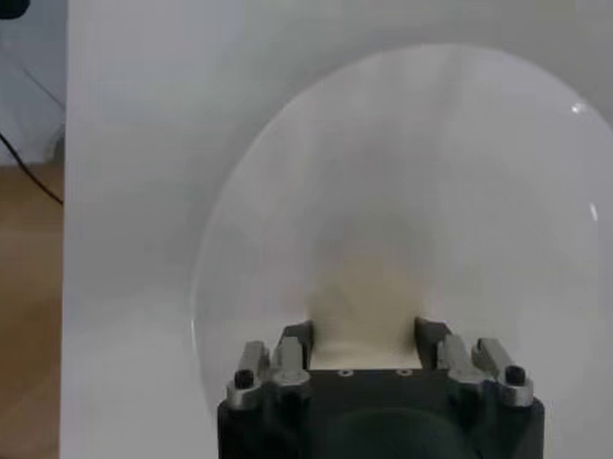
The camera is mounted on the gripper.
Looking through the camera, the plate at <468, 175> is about 25.9 cm away.
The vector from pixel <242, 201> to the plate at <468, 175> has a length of 14.4 cm.
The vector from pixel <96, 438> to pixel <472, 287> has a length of 24.5 cm.
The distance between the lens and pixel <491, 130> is 25.5 cm.
